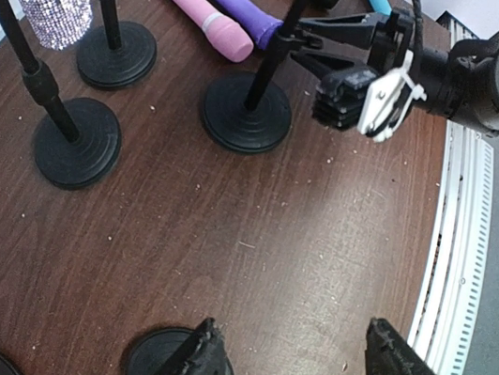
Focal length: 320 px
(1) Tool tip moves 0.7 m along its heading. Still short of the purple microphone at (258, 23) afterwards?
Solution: No
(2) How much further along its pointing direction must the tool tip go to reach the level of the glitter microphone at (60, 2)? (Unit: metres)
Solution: 0.074 m
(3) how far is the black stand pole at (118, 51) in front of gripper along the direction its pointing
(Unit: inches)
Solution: 11.9 in
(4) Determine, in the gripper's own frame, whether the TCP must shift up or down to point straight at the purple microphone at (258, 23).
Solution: Up
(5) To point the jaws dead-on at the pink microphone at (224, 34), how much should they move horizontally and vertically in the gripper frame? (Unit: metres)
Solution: Left: 0.091 m, up: 0.092 m
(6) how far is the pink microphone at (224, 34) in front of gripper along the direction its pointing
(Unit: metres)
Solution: 0.347 m
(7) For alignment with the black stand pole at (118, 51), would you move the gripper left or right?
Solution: Left
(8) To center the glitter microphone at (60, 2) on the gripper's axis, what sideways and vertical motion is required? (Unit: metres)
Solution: Left: 0.118 m, up: 0.117 m
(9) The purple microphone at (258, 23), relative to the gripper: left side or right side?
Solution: Left
